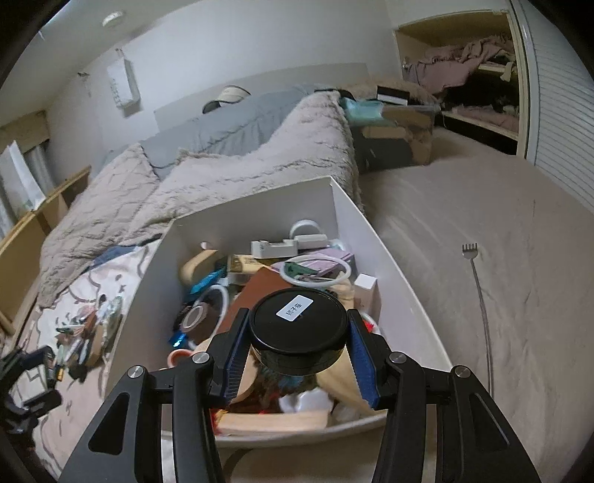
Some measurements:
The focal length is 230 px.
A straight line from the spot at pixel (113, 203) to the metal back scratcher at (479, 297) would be 100.3 cm long.
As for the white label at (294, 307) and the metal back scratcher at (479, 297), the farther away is the metal back scratcher.
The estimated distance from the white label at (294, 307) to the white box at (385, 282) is 11.8 cm.
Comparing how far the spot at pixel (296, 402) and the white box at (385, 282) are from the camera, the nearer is the spot at pixel (296, 402).
